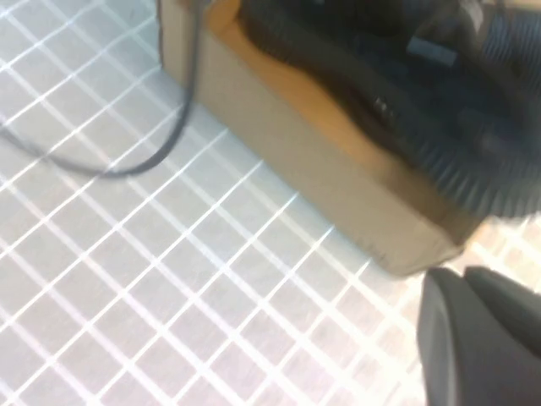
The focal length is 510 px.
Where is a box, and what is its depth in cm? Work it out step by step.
Pixel: (378, 200)
Edge pixels: (204, 38), (448, 258)
Apparent size = sqrt((448 - 204)^2 + (258 - 38)^2) = 329 px
True size ≈ 25.5 cm
Depth = focal length * true size / apparent size = 510 * 25.5 / 329 = 39.5 cm
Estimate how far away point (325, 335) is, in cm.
46.0
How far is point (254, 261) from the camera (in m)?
0.47
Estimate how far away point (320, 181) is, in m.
0.44
